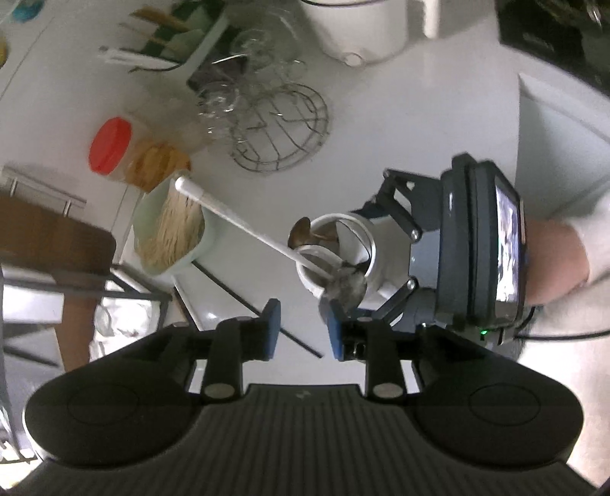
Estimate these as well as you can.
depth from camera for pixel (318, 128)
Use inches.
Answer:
16.2 in
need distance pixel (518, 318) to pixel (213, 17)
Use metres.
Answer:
0.575 m
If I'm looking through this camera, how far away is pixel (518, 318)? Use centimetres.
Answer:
14.0 cm
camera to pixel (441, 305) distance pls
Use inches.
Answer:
5.2 in
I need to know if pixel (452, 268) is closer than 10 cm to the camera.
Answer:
no
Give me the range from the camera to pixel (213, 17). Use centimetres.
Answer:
36.7 cm
